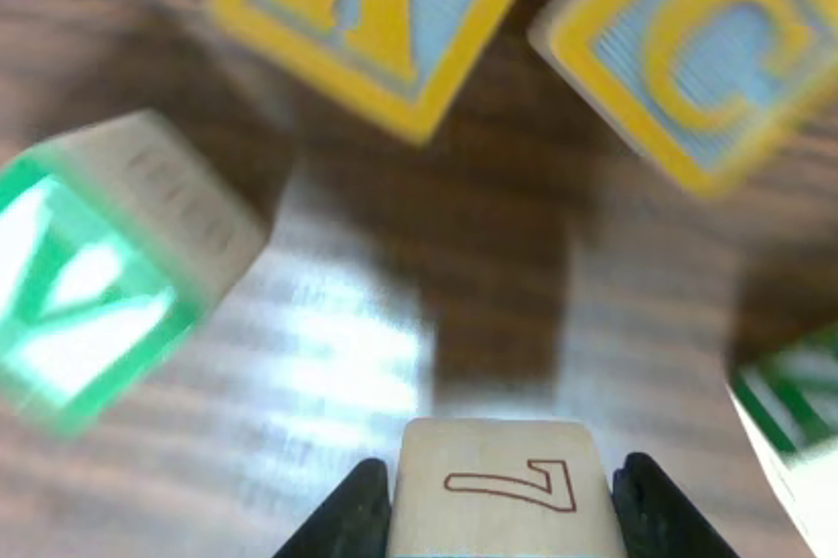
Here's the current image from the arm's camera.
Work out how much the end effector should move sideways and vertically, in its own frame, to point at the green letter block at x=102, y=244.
Shift 49 mm left and 38 mm up.
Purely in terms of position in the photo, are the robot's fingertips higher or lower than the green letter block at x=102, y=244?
In the photo, the robot's fingertips appear lower than the green letter block at x=102, y=244.
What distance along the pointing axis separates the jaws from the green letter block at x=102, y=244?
About 5 mm.
